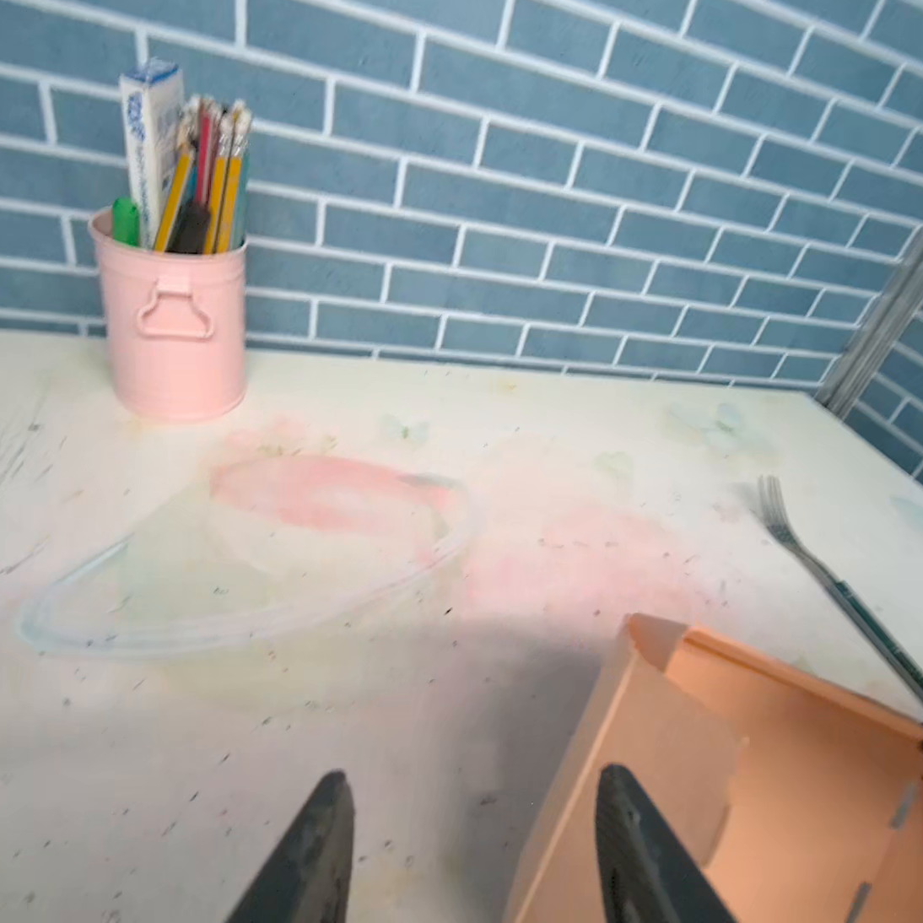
- Taking max over x of the image's centre point and the box at pixel column 833, row 766, which would be picked, the centre or the object? Return JSON.
- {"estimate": "the object"}
- If this photo were printed mirror-reversed across a two-page spread, which page would the box at pixel column 833, row 766 be on, left or right? Return JSON.
- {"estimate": "left"}
